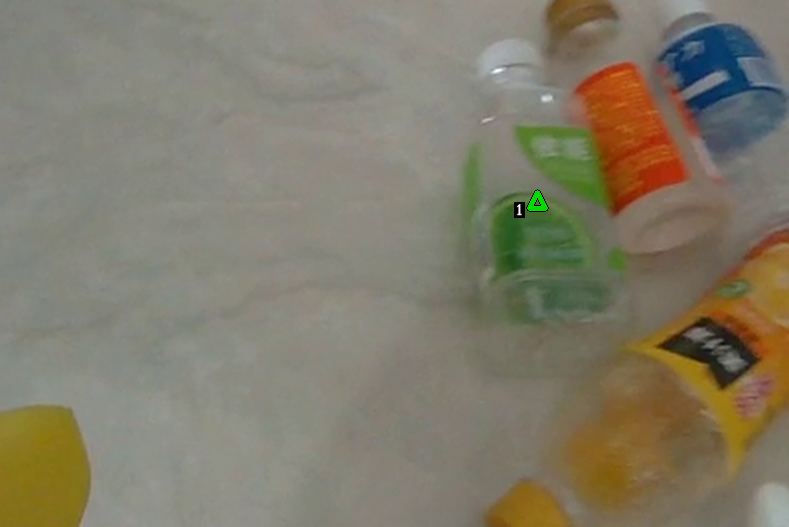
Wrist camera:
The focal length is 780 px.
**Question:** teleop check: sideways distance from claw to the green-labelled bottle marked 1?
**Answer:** Right 1.2 inches.

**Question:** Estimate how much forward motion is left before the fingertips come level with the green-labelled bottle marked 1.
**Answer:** Around 8.4 inches.

